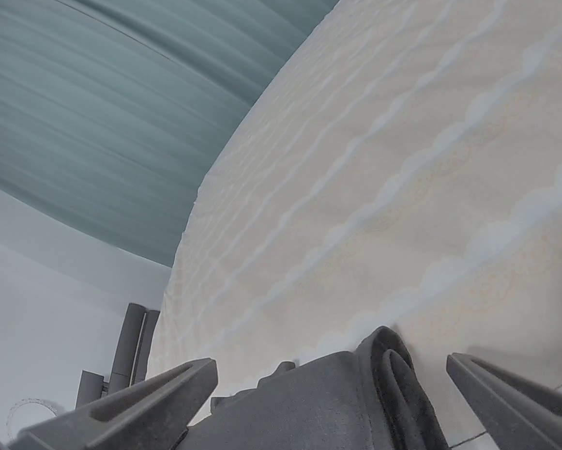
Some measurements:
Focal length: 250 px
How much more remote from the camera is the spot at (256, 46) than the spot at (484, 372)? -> around 1141 mm
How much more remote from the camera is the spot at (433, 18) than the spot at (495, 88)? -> around 88 mm
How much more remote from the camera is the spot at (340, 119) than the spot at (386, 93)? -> around 57 mm
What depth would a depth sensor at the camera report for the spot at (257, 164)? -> around 505 mm
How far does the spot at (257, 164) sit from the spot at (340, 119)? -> around 256 mm
